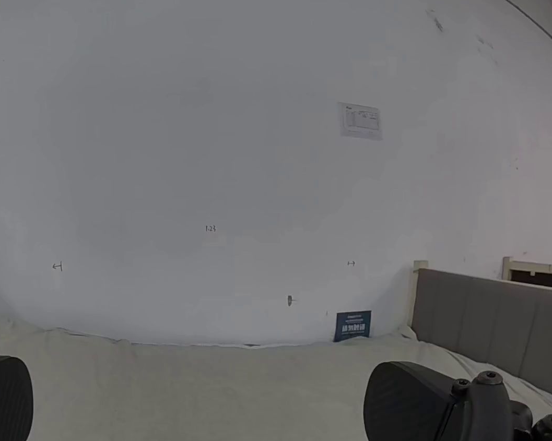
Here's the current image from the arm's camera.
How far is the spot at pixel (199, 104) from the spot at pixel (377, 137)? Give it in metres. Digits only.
0.82
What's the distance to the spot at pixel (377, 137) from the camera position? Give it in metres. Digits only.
1.34
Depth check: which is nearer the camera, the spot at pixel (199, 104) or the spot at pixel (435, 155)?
spot at pixel (199, 104)
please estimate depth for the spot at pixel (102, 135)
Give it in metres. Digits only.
1.05
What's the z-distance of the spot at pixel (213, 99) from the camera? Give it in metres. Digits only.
1.16
